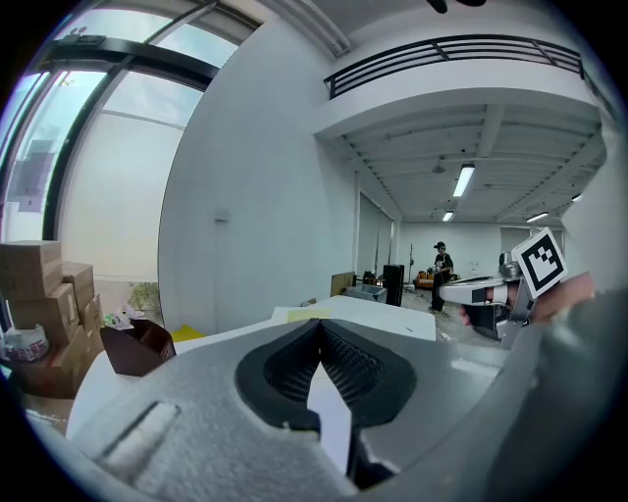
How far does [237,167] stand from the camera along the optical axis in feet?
3.048

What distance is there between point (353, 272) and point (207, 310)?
199.9cm

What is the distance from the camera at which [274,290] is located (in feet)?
4.054

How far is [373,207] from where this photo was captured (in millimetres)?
3541

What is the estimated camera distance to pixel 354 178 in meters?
2.353

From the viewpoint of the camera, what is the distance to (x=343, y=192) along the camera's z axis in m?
2.068

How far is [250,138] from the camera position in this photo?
968mm

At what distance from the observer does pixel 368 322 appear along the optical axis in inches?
23.14

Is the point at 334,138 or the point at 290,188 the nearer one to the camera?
the point at 290,188

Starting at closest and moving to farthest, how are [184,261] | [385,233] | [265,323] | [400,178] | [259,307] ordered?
[265,323] < [184,261] < [259,307] < [400,178] < [385,233]

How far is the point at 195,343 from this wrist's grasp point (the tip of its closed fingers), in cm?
50.1

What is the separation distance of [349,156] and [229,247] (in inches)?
80.90

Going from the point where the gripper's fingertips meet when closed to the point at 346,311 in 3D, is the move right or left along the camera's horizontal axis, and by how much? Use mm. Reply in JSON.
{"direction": "right", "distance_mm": 148}

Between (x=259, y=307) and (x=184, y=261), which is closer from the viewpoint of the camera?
(x=184, y=261)

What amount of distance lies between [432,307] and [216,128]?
15.811 ft

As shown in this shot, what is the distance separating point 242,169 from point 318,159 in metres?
0.972

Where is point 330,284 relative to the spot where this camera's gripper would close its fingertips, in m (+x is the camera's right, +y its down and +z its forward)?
(0.173, 0.440, 1.779)

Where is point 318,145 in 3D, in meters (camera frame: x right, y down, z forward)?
(0.025, -1.229, 1.586)

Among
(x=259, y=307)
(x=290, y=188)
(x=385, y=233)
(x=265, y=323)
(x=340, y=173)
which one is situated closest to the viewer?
(x=265, y=323)

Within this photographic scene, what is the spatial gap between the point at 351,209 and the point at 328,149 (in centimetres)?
96.4

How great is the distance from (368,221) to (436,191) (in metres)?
1.855

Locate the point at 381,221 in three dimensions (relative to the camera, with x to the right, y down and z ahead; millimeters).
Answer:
(1869, -750, 4036)

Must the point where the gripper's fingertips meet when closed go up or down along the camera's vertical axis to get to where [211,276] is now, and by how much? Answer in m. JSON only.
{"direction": "down", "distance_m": 0.144}

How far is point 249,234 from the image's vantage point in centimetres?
105.0

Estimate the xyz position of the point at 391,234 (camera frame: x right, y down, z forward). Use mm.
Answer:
(2534, -416, 4708)

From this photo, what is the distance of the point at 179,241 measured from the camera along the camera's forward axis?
68.6 centimetres

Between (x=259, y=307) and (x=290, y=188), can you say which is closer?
(x=259, y=307)
